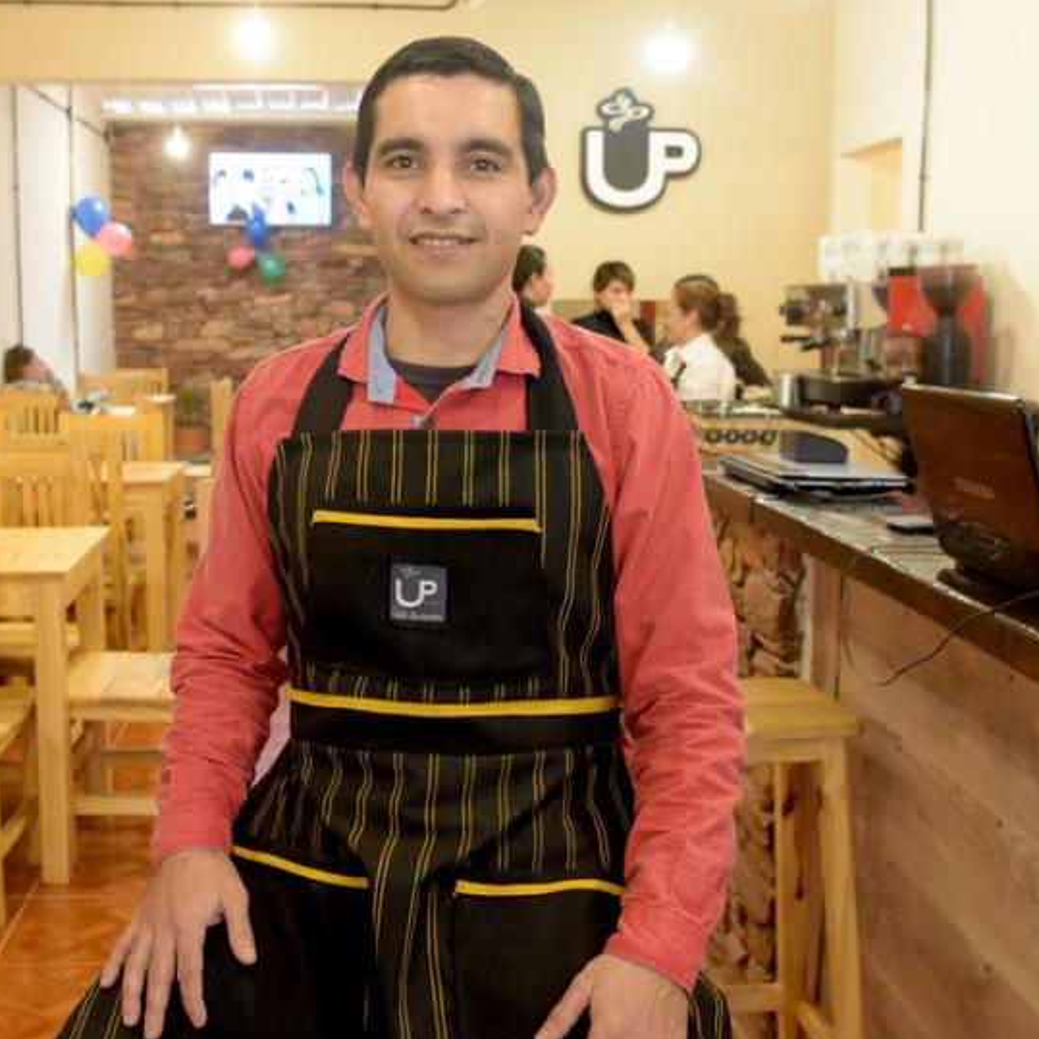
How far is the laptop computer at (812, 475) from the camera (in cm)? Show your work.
Opposite edges: (720, 467), (905, 488)
Physical size ≈ 32.9 cm
Apparent size = sqrt((905 - 720)^2 + (488 - 467)^2) = 186 px
Focal length ≈ 1460 px
Depth = focal length * physical size / apparent size = 1460 * 32.9 / 186 = 258.2 cm
